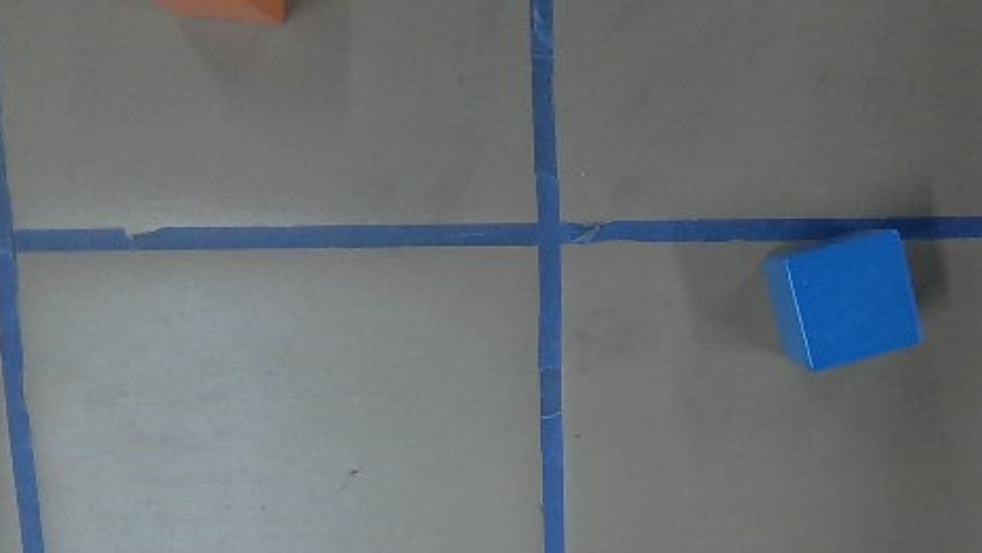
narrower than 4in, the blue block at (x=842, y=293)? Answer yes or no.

Yes

